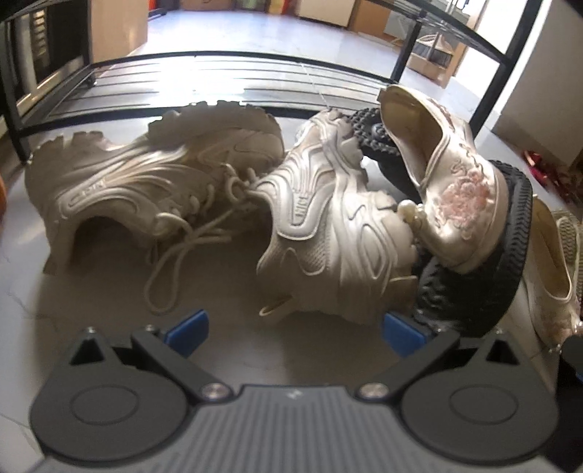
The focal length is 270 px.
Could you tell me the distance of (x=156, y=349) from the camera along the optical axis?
7.5 cm

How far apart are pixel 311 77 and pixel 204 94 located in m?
0.28

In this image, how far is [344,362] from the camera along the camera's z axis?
0.20 metres

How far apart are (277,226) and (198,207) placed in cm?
7.1

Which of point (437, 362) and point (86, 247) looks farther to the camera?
point (86, 247)

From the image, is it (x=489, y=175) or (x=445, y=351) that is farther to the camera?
(x=489, y=175)

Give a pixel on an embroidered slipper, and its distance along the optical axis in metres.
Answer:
(456,204), 0.157 metres

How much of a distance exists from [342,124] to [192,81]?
15.11 inches

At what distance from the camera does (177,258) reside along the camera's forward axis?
0.672ft

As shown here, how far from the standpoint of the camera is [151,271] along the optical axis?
0.21 m

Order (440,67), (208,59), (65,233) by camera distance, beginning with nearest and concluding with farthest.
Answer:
(65,233) < (208,59) < (440,67)

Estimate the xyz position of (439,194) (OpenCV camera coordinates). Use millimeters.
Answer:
(104, -39, 169)

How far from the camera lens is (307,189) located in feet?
0.64

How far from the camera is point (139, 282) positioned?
0.20 metres

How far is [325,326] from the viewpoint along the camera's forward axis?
0.22m

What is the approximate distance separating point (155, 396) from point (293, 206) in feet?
0.49

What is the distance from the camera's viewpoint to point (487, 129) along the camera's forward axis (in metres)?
0.83

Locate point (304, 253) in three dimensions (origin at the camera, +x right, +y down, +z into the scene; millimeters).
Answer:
(7, 2, 165)
